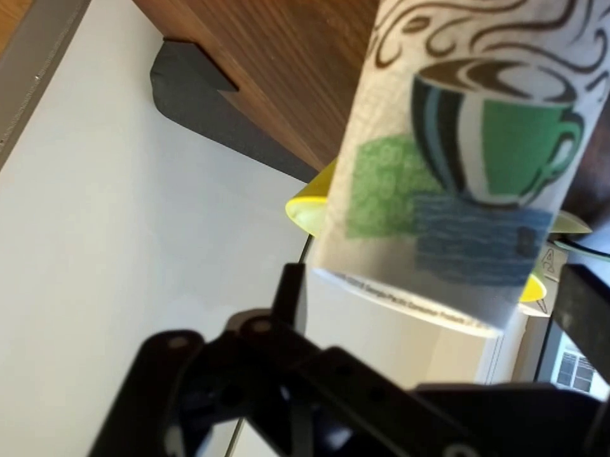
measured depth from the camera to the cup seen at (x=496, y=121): 11 cm
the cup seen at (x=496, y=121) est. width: 4 cm
